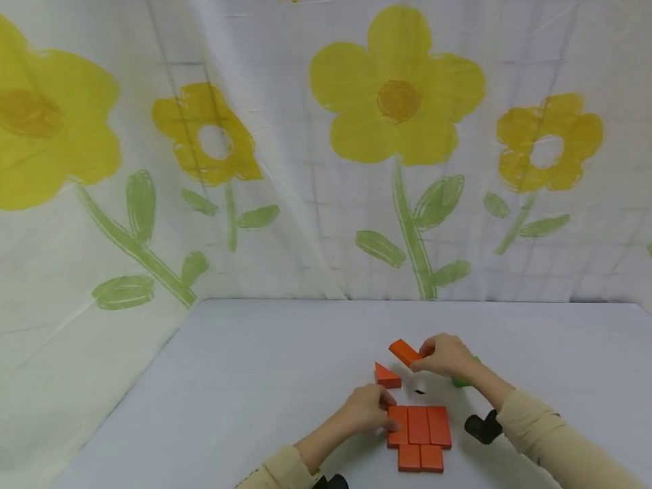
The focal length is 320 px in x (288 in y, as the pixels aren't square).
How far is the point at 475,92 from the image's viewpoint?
46.8cm

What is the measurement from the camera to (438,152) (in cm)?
52.7

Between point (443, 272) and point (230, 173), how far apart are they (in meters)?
0.472

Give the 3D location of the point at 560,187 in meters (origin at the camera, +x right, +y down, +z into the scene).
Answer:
(0.421, -0.115, 0.524)

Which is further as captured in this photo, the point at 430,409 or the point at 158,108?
the point at 158,108

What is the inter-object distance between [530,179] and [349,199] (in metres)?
0.331

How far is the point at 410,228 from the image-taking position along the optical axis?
0.623m

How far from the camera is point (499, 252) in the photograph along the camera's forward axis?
620 mm

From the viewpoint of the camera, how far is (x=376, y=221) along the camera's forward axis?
0.619 meters

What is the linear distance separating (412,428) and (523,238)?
0.430 m

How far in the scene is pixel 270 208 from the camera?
63.7cm

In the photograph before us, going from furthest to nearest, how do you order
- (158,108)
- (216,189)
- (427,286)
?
(427,286), (216,189), (158,108)

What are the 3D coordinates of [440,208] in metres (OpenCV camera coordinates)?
(0.213, -0.075, 0.577)

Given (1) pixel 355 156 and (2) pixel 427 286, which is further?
(2) pixel 427 286

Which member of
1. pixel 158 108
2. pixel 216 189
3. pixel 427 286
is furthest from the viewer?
pixel 427 286

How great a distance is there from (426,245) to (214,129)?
0.448 metres

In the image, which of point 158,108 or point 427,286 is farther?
point 427,286

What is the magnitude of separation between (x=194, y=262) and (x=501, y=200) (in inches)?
25.02

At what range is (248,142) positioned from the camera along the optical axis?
571 millimetres

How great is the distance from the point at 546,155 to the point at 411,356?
437 mm

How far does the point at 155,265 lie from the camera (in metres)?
0.661

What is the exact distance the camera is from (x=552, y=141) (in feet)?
1.591

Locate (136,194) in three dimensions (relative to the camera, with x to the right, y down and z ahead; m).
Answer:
(-0.322, -0.095, 0.611)
